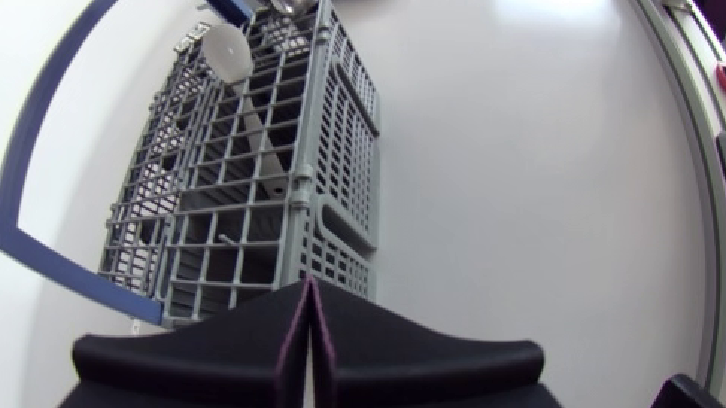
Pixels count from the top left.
From the camera's point of view, is the white spoon near (228,49) more than 13 centimeters away? True or false?
true
dist pixel (412,240) to the white spoon near (228,49)? In cm, please. Leave out the unit.
17
How far from the camera would you say pixel (281,40) is? In cm, please. Leave out the unit.
19
Does the camera see pixel (543,8) at a greater distance than pixel (412,240)? True or false?
true
Pixel (185,171) is how far from the camera? In cm, please. Leave out the unit.
17
Of the two, pixel (594,119) and pixel (553,30), which one is farther back?
pixel (553,30)
Camera distance of pixel (550,323)? In cm, please. Leave out the unit.
18
